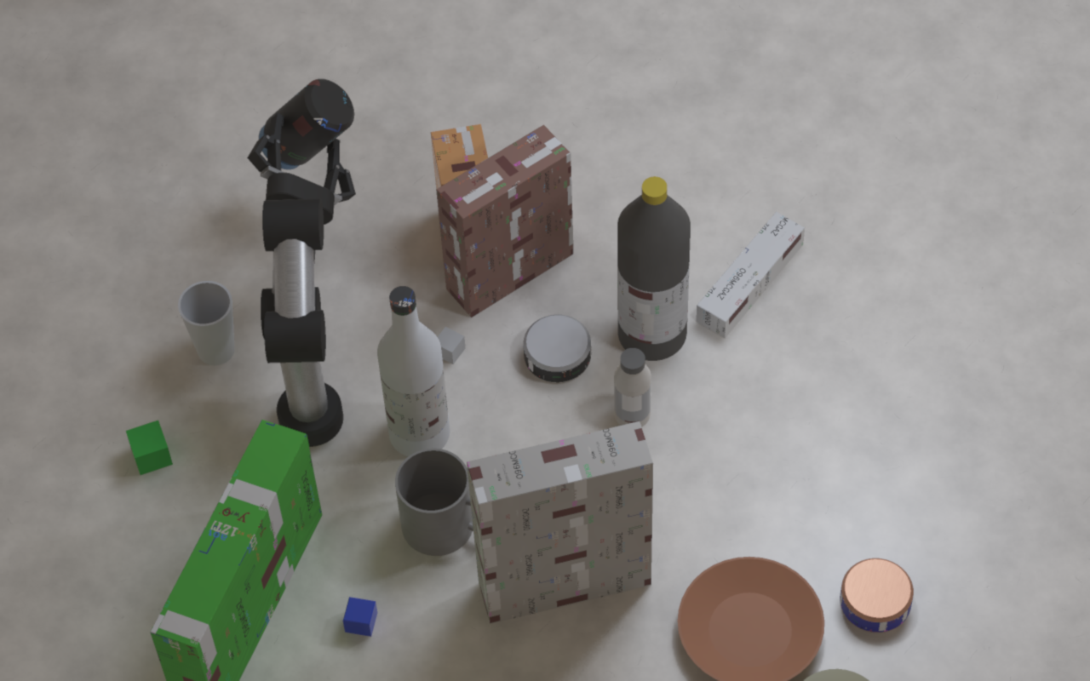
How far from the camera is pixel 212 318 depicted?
10.988ft

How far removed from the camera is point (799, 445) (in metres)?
3.268

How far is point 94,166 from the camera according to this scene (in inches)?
138.98

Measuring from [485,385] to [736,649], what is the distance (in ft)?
1.569

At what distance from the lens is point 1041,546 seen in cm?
318.2

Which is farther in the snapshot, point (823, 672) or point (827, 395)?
point (827, 395)

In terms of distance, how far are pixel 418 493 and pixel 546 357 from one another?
9.48 inches

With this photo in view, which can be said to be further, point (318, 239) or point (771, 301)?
point (771, 301)

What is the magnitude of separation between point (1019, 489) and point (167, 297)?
1.106 meters

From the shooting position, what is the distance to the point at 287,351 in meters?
3.118

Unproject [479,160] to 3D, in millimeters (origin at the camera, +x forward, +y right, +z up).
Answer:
(3304, -81, 225)

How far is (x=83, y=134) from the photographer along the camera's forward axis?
3559 millimetres

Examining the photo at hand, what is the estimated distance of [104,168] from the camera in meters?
3.527

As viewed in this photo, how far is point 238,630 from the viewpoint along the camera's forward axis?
3.047m

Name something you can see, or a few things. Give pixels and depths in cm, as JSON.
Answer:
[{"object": "jar", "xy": [312, 122], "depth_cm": 327.6}, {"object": "bottle", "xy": [653, 272], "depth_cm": 317.6}]

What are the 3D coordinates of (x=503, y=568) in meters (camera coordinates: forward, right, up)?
(3.038, -0.047, -0.261)

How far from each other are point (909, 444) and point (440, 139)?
2.283 ft

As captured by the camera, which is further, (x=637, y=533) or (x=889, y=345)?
(x=889, y=345)
